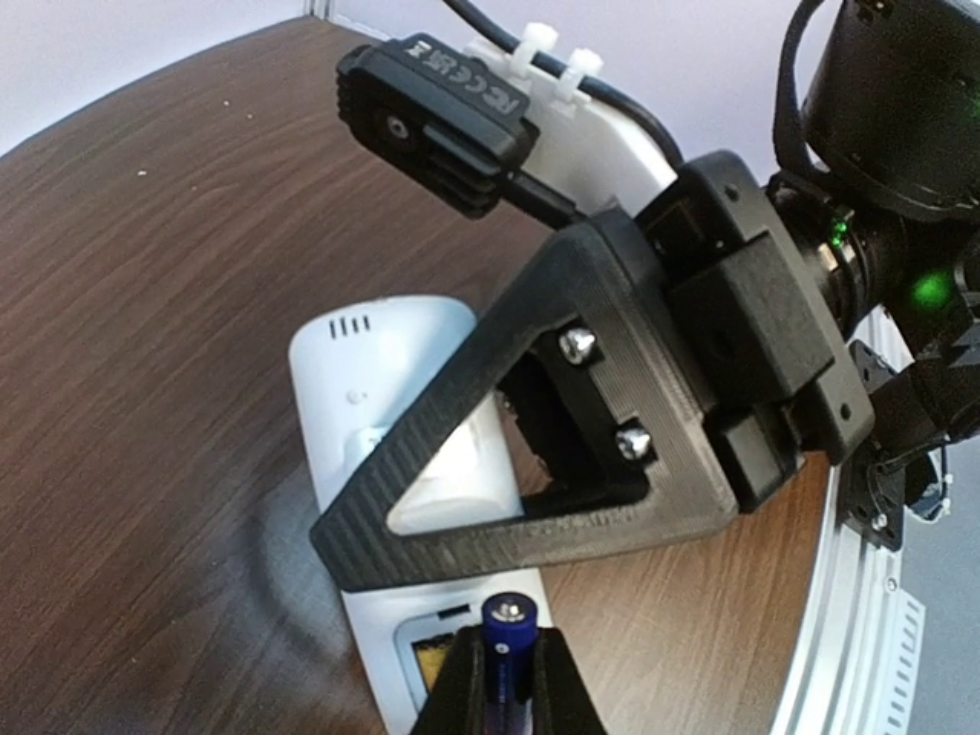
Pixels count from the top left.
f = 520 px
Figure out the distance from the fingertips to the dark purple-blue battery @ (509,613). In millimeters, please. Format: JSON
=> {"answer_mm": 13}
